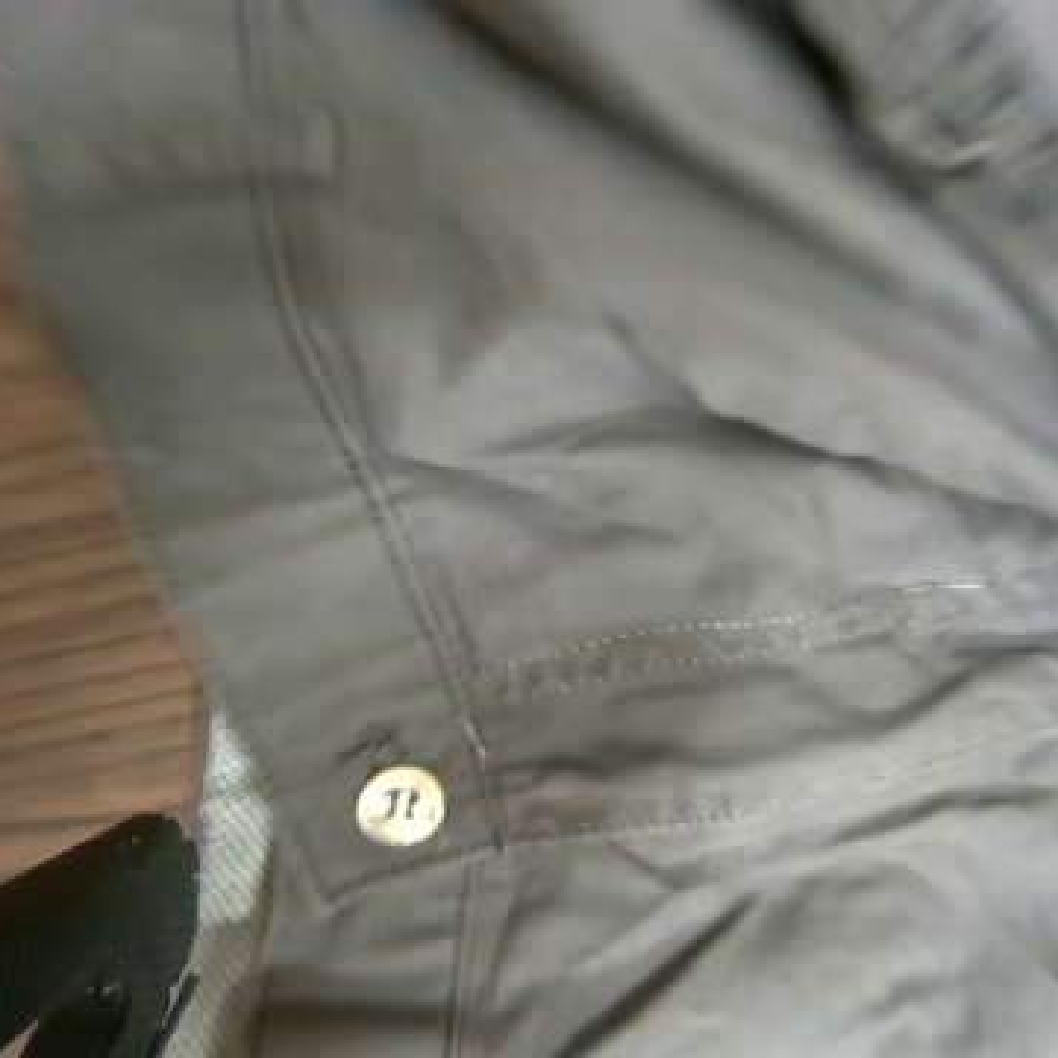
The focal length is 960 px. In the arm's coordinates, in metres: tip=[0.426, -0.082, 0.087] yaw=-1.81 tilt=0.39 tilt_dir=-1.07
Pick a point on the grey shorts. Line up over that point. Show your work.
Grey shorts: pixel (868, 327)
Spot straight below the gripper: (508, 617)
Gap right in the image ≈ 0.057 m
Gap up in the image ≈ 0.054 m
Image right, in the arm's axes = (cos(yaw), sin(yaw)) = (cos(-1.81), sin(-1.81)) = (-0.237, -0.972)
Image up, in the arm's axes = (-sin(yaw), cos(yaw)) = (0.972, -0.237)
Move = gap right × image right + gap up × image up = 0.057 × (-0.237, -0.972) + 0.054 × (0.972, -0.237) = (0.039, -0.068) m
Goal = tip + move = (0.426, -0.082) + (0.039, -0.068) = (0.465, -0.150) m
Length of the move = √(0.039² + (-0.068)²) = 0.078 m
Already lined up (within 0.02 m)? 0.078 ≥ 0.02, so no
